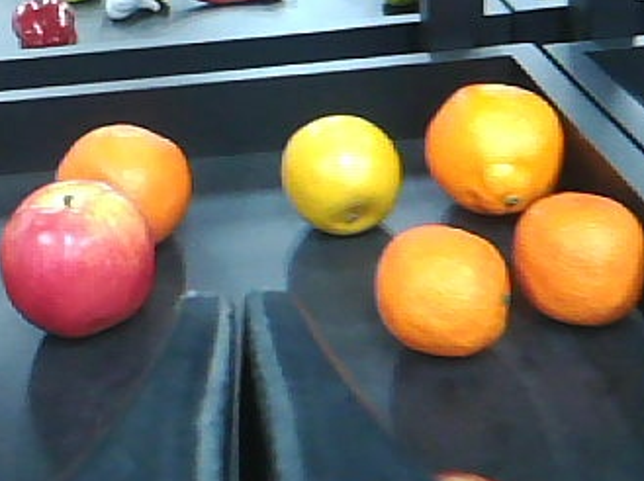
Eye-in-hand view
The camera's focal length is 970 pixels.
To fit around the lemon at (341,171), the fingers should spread 8.5 centimeters.
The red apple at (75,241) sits 57.4 centimeters from the camera.
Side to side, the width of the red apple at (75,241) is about 9.2 centimeters.
